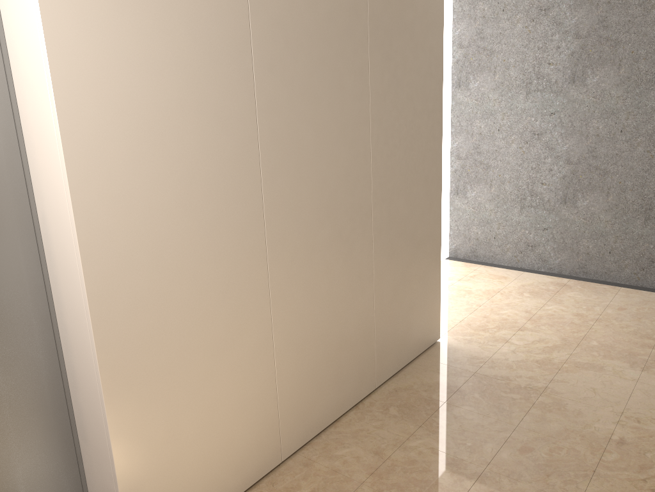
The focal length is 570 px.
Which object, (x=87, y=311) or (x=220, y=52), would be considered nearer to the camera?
(x=87, y=311)

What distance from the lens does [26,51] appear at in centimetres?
162

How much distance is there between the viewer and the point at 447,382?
3310 millimetres

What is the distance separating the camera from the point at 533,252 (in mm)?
5163

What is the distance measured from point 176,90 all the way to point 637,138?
3.88 m

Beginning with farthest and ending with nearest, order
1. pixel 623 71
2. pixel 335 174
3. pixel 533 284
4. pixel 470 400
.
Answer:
pixel 533 284, pixel 623 71, pixel 470 400, pixel 335 174

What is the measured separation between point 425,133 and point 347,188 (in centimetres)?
81

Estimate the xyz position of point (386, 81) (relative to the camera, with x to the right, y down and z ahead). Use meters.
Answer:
(0.30, -0.84, 2.91)

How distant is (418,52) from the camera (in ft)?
10.3

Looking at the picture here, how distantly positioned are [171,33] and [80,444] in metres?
1.47

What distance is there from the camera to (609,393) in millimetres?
3116

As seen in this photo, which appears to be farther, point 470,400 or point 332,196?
point 470,400

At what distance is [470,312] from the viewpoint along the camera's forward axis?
14.1 ft

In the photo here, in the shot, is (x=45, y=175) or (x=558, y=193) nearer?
(x=45, y=175)

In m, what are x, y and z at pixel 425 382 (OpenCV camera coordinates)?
(0.57, 0.80, 3.32)

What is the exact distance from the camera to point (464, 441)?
9.05 ft

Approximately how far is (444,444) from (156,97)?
6.67 ft

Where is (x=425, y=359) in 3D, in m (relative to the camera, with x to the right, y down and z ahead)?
(0.62, 0.72, 3.59)

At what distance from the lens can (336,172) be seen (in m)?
2.68

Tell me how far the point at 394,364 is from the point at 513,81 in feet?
9.46

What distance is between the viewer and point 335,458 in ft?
8.77

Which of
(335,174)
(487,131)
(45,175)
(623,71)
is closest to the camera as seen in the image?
(45,175)

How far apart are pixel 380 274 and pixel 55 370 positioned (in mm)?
1722
